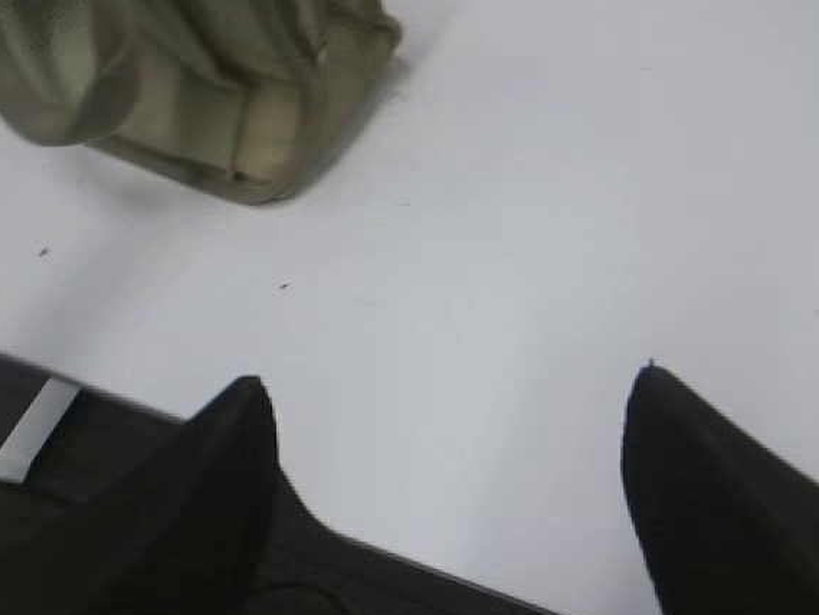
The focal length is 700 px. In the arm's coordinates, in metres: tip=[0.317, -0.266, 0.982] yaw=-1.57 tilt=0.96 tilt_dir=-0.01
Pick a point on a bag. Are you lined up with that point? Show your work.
Bag: pixel (213, 81)
Spot straight below the gripper: (437, 594)
Gap right in the picture ≈ -0.125 m
Gap up in the picture ≈ 0.257 m
Picture right, in the arm's axes = (cos(yaw), sin(yaw)) = (cos(-1.57), sin(-1.57)) = (0.001, -1.000)
Picture up, in the arm's axes = (-sin(yaw), cos(yaw)) = (1.000, 0.001)
Move = gap right × picture right + gap up × picture up = -0.125 × (0.001, -1.000) + 0.257 × (1.000, 0.001) = (0.257, 0.125) m
New position = tip + move = (0.317, -0.266) + (0.257, 0.125) = (0.574, -0.141) m
Distance to move = √(0.257² + 0.125²) = 0.286 m
Lined up (within 0.02 m)? 0.286 ≥ 0.02, so no
